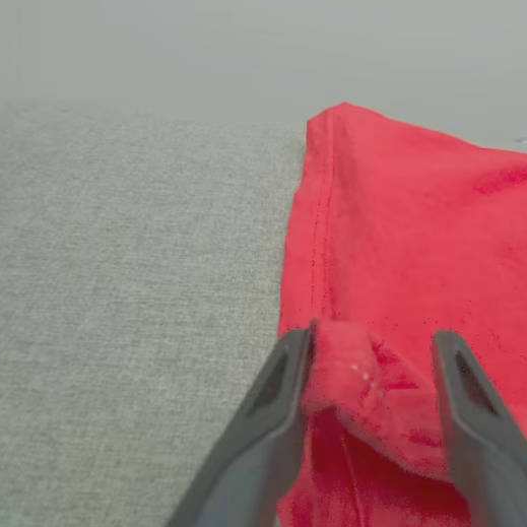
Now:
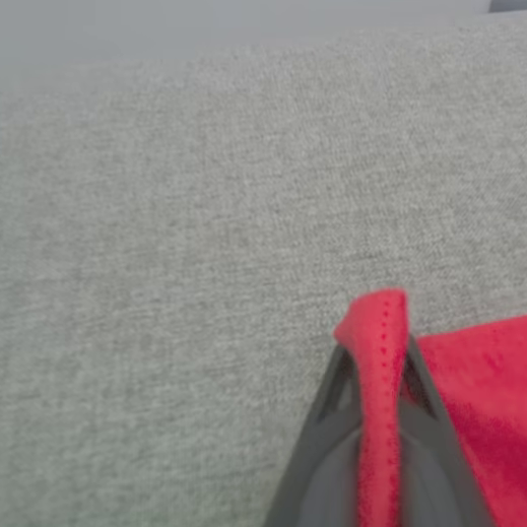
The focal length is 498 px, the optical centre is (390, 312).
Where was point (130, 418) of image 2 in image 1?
[265, 226]
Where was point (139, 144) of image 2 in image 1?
[279, 144]
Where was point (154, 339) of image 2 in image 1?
[279, 207]
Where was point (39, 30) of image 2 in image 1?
[184, 104]
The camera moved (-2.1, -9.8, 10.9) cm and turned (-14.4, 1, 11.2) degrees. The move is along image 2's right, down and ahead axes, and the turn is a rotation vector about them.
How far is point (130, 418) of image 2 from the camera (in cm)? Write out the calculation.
In image 1: (265, 226)
Lens distortion: small
Without the rotation = (265, 226) rotated by (14.4, -1, -11.2) degrees = (218, 118)
Parallax in y = 118 - 418 = -300 px
Pixels from centre = 118 - 312 = -194 px
Depth = (focal length × move down - pixels from centre × move ahead) / parallax = (498 × (-9.8) - (-194) × 10.9) / (-300) = (-4880.4 - (-2114.6)) / (-300) = -2765.8 / (-300) = 9.2 cm
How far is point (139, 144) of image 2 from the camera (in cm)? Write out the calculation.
In image 1: (279, 144)
Lens distortion: small
Without the rotation = (279, 144) rotated by (14.4, -1, -11.2) degrees = (208, 18)
Parallax in y = 18 - 144 = -126 px
Pixels from centre = 18 - 312 = -294 px
Depth = (focal length × move down - pixels from centre × move ahead) / parallax = (498 × (-9.8) - (-294) × 10.9) / (-126) = (-4880.4 - (-3204.6)) / (-126) = -1675.8 / (-126) = 13.3 cm
